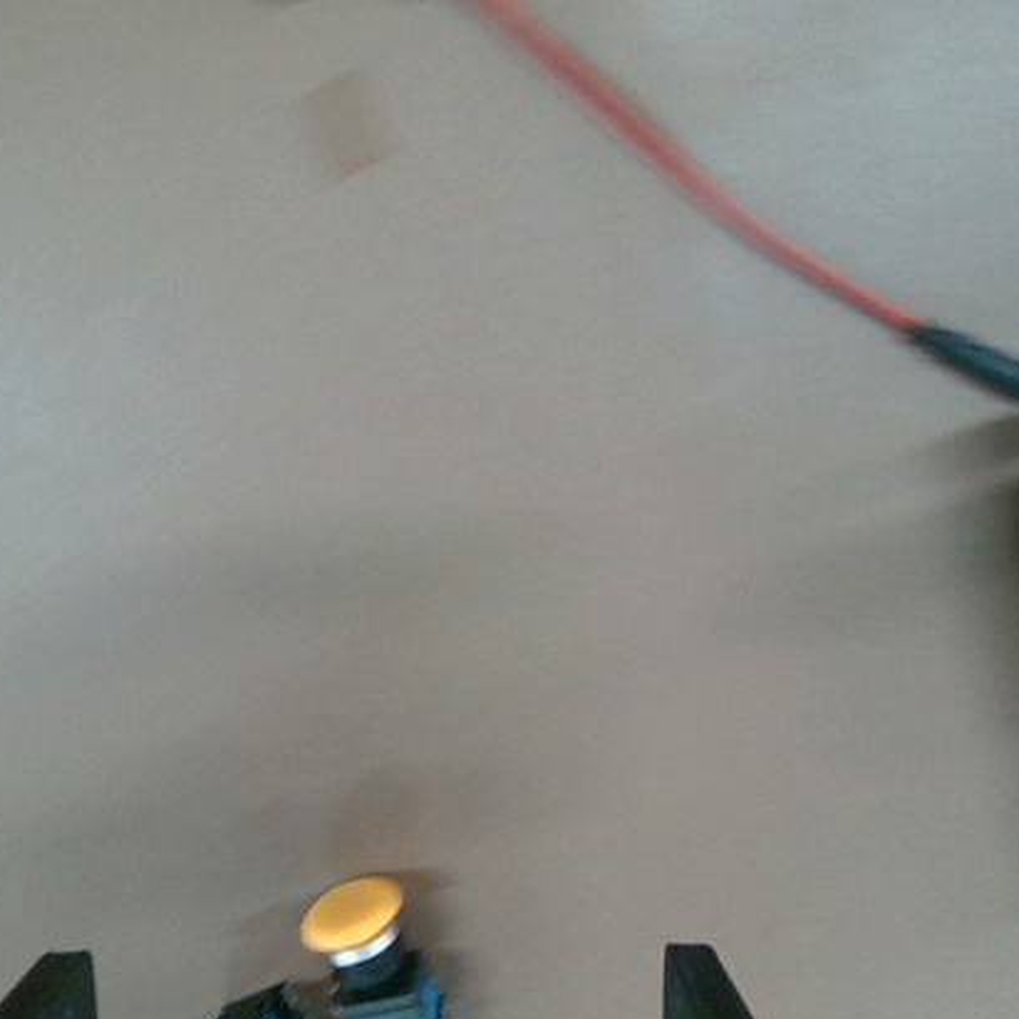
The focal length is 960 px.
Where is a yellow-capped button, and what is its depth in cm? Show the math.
Pixel: (353, 911)
Endpoints: (306, 943), (398, 888)
Span in the image = √((398 - 306)² + (943 - 888)²) = 107 px
Actual span ≈ 4.0 cm
Depth = focal length × actual span / span in the image = 960 × 4.0 / 107 = 35.9 cm
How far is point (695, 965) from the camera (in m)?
0.139
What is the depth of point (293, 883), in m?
0.395
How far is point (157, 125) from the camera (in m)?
0.321
